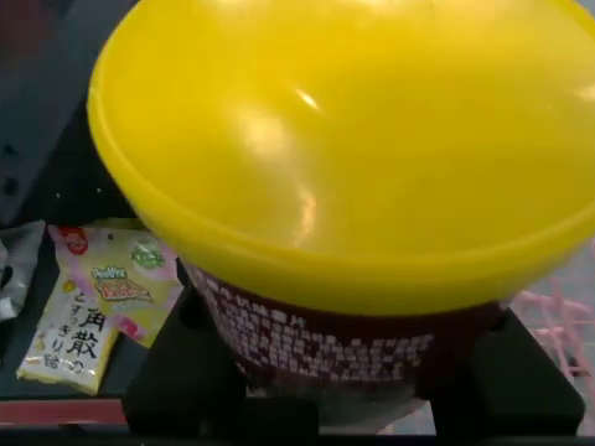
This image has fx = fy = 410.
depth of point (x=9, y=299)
About 60.4 cm.
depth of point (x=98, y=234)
About 43.7 cm.
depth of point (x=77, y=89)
About 23.1 cm.
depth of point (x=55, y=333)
About 55.7 cm.
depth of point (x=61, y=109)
About 21.8 cm.
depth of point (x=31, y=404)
About 54.1 cm.
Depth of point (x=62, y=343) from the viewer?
Close to 54.9 cm.
